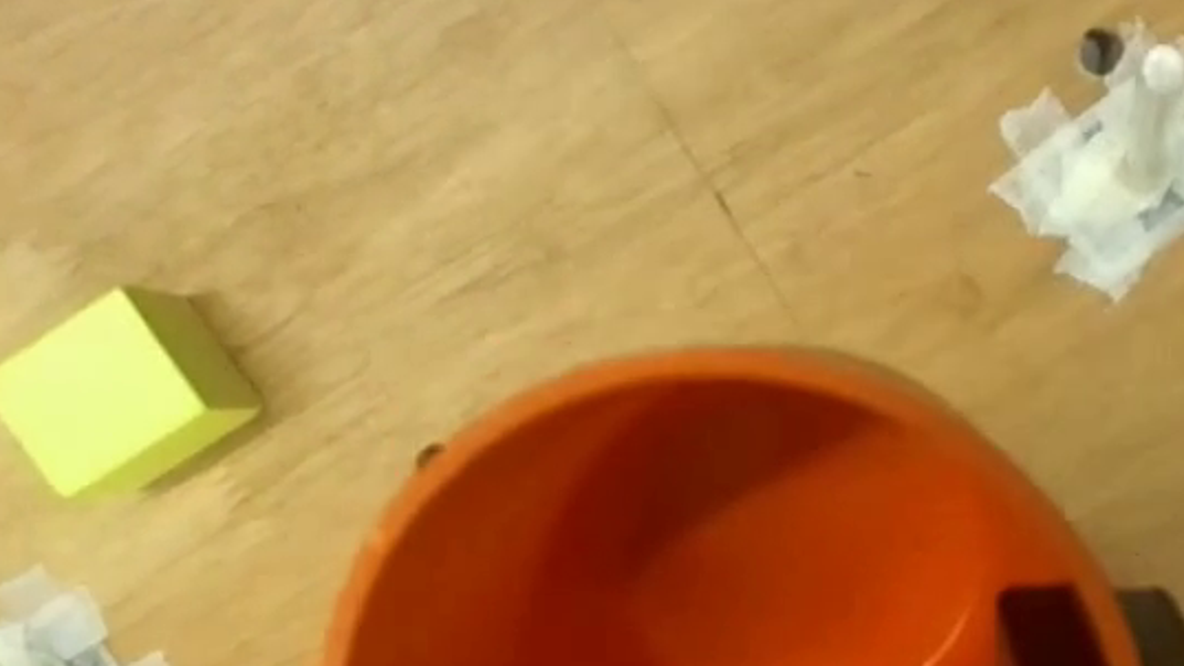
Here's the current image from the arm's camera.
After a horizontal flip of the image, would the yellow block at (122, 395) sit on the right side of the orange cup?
yes
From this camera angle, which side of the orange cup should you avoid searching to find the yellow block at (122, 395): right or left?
right
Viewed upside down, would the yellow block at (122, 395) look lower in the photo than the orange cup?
yes
